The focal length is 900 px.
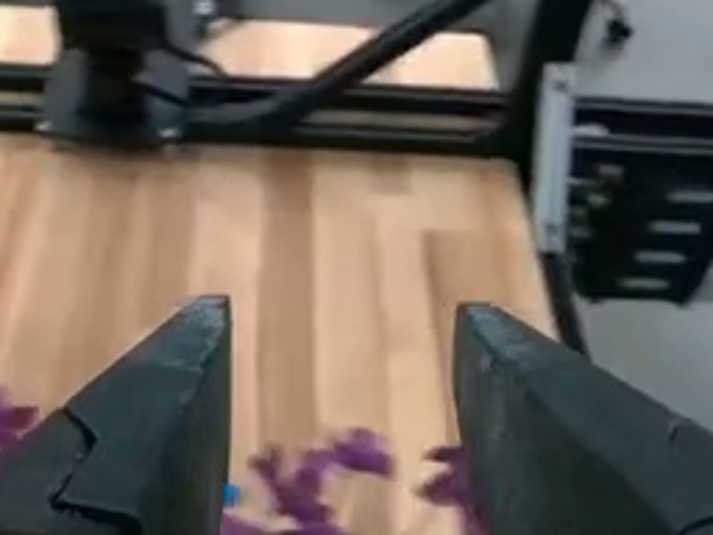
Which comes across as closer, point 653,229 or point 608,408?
point 608,408

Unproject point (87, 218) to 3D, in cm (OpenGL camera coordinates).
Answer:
(-22.1, 4.0, -72.2)

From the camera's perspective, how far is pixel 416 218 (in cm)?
77.3

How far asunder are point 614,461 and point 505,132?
762 mm

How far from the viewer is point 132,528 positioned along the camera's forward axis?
6.1cm

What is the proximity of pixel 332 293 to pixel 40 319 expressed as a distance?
0.222 metres

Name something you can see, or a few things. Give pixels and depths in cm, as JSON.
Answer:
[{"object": "blossoms", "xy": [310, 502], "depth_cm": 59.8}]

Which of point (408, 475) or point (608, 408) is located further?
point (408, 475)

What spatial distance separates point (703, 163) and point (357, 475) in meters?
0.465

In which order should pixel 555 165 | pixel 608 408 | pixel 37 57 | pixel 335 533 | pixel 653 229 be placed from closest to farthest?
pixel 608 408 < pixel 335 533 < pixel 555 165 < pixel 37 57 < pixel 653 229

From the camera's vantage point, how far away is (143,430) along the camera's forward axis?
0.072m

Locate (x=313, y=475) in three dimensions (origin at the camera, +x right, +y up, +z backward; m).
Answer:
(-0.030, -0.137, -0.611)

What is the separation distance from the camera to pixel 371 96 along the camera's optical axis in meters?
0.843

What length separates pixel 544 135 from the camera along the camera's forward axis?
76.0cm

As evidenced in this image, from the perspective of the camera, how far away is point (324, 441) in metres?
0.627

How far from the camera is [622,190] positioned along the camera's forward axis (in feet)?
2.862

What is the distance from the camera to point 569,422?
0.077 metres

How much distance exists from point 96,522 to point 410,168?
76.1cm
